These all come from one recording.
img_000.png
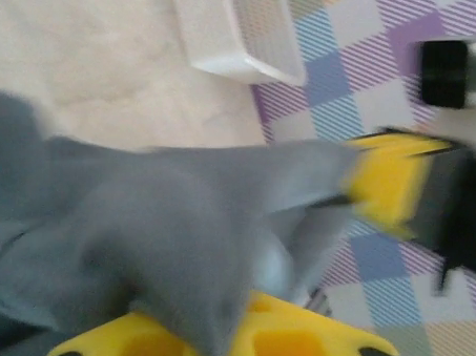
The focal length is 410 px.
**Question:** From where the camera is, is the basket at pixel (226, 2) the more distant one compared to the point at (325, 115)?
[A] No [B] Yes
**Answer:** A

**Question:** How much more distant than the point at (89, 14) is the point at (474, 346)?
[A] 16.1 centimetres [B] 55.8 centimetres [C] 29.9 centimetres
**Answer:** C

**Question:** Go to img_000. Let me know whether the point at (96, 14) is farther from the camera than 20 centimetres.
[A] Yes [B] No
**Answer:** A

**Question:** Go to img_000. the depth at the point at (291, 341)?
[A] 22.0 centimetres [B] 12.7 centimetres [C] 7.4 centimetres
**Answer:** C

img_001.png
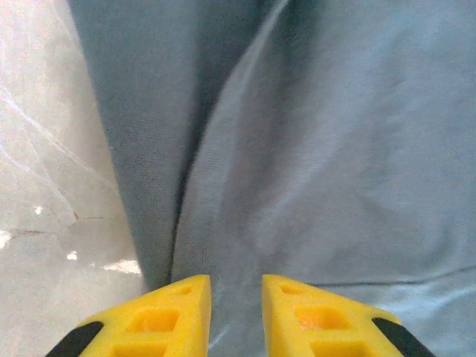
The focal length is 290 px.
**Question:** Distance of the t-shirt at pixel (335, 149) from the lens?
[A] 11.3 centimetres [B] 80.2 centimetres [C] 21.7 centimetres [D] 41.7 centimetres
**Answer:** A

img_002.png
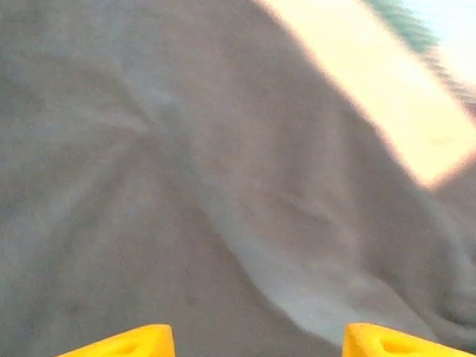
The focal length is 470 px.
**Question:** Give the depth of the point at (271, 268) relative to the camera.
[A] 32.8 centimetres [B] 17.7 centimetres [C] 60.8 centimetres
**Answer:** A

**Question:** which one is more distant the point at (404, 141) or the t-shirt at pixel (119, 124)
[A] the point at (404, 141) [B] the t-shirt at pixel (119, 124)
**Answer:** A

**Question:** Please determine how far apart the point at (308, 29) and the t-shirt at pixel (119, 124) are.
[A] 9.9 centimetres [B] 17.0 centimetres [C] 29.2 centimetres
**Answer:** B

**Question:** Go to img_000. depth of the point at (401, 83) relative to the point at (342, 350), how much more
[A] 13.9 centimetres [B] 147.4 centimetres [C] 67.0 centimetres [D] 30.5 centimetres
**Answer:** C

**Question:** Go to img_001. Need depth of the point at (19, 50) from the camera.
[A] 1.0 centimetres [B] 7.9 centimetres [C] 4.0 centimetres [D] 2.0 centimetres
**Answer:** B

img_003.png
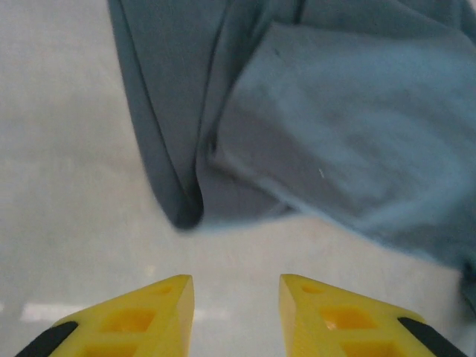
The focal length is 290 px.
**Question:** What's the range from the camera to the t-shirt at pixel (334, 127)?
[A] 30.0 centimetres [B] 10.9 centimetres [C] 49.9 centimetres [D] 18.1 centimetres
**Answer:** D

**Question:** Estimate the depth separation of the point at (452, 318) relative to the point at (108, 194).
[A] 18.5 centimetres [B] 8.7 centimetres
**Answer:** A

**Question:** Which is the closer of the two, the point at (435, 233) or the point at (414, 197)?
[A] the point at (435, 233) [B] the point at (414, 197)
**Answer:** B

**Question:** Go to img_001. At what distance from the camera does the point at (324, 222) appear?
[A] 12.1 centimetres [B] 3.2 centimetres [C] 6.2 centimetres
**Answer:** A

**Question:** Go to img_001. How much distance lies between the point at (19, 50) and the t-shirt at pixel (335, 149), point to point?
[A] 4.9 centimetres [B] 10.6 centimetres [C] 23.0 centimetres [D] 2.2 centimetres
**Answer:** B

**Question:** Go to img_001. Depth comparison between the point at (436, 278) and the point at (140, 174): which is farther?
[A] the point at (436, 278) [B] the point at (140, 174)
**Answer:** A

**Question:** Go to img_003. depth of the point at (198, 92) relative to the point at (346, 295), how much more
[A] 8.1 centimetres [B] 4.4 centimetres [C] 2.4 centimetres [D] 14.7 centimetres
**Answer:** A

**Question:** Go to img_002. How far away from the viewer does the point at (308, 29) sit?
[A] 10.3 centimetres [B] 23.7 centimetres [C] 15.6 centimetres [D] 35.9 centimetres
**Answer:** D

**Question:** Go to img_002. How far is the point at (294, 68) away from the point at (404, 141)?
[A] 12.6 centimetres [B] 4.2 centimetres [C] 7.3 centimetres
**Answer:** A

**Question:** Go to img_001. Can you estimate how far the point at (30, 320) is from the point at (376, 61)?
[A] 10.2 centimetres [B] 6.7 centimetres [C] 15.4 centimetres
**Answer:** C

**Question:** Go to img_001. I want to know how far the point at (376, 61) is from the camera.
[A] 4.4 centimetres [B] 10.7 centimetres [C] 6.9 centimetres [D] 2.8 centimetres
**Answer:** B

